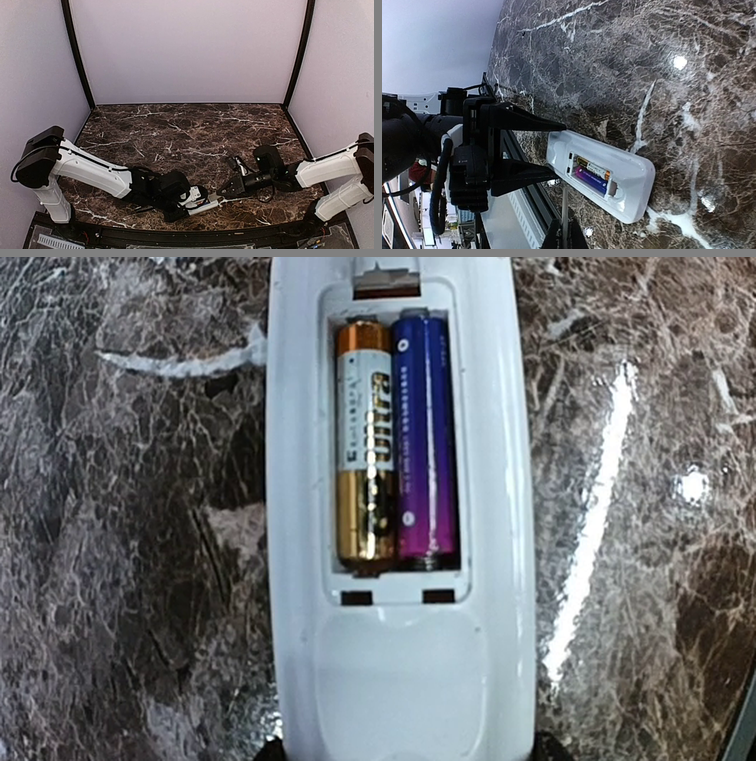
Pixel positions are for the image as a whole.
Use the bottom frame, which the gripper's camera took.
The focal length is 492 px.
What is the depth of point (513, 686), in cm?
8.0
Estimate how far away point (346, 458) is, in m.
0.083
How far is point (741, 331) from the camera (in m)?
0.100
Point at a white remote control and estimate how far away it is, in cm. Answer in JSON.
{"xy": [402, 714], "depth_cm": 7.8}
